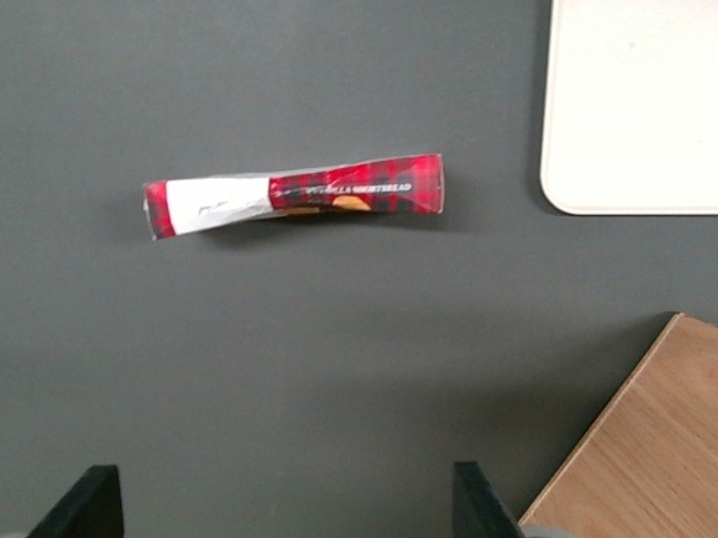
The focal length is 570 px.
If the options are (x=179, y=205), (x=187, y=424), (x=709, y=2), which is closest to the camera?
(x=179, y=205)

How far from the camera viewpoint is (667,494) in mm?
422

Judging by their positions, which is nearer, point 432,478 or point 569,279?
point 569,279

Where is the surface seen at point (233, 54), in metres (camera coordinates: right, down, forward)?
(-0.106, -0.179, 0.474)

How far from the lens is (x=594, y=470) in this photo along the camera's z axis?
1.644 feet

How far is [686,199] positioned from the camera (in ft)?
1.627

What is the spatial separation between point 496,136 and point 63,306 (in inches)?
16.60

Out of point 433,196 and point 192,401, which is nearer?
point 433,196

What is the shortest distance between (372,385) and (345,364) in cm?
3.2

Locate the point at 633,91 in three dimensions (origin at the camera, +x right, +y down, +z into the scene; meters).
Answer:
(0.223, -0.144, 0.479)

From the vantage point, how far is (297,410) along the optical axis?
1.773ft

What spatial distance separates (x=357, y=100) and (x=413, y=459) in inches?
13.39

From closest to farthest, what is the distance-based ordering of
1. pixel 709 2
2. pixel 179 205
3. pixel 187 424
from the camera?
pixel 179 205 → pixel 709 2 → pixel 187 424

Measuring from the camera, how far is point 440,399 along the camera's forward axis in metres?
0.538

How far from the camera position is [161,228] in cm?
40.1

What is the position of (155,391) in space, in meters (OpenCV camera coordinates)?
(-0.198, 0.119, 0.536)

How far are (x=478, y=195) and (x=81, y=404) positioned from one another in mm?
427

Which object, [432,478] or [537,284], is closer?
[537,284]

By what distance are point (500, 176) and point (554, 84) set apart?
0.275 ft

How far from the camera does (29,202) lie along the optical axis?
498mm

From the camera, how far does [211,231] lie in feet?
1.653

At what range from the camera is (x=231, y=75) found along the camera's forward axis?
47.7 centimetres

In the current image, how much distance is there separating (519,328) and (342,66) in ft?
0.911
